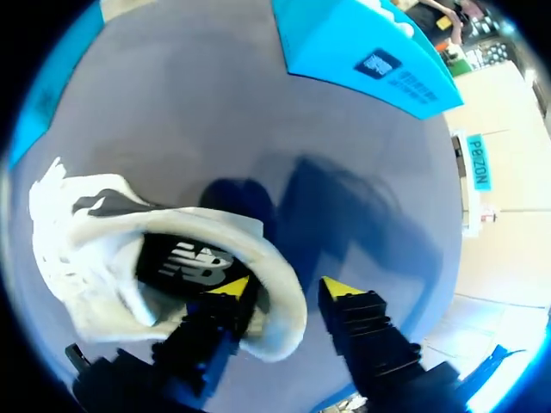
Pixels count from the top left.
Input: In this picture, how far from the camera is point (234, 122)?
(A) 17 centimeters
(B) 8 centimeters
Output: (A)
Input: Can you tell how much farther the camera is from point (176, 74) than from the black insole at (185, 261)? Round it.
Output: 3 centimeters
Input: Camera-to-point (310, 233) range?
(A) 20 centimeters
(B) 28 centimeters
(C) 14 centimeters
(D) 10 centimeters
Output: (A)
Input: Which is farther from the spot the photo was taken from, point (227, 262) or point (325, 248)?
(A) point (227, 262)
(B) point (325, 248)
Output: (B)
Input: I'm wondering how far the black insole at (185, 261) is from point (234, 122).
(A) 8 centimeters
(B) 26 centimeters
(C) 4 centimeters
(D) 14 centimeters
Output: (D)
Input: Work out how far point (227, 262) is from point (221, 75).
(A) 43 centimeters
(B) 21 centimeters
(C) 61 centimeters
(D) 30 centimeters
Output: (B)
Input: Can you tell how far point (221, 75) is from the camera?
(A) 16 centimeters
(B) 23 centimeters
Output: (A)
